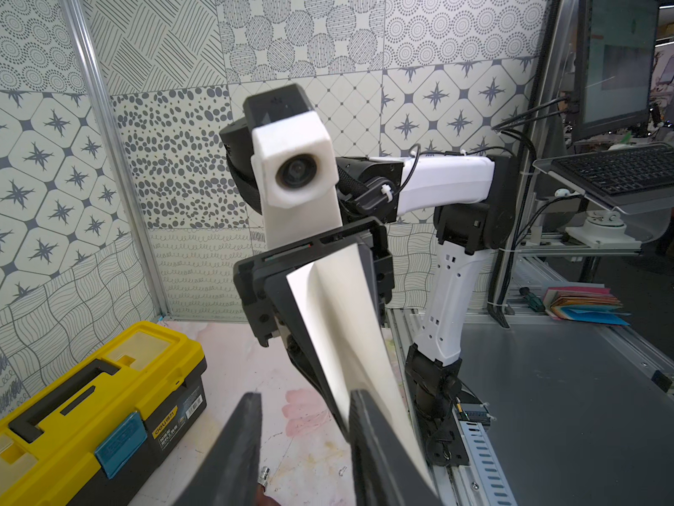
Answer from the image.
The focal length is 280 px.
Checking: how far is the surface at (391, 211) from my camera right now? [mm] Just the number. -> 288
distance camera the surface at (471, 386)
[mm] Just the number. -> 664
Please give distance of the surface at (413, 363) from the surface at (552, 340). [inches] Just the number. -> 18.6
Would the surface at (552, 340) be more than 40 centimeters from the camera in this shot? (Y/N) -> Y.
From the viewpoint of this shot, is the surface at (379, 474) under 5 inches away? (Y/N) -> Y.
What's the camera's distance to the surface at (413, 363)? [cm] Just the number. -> 53.2
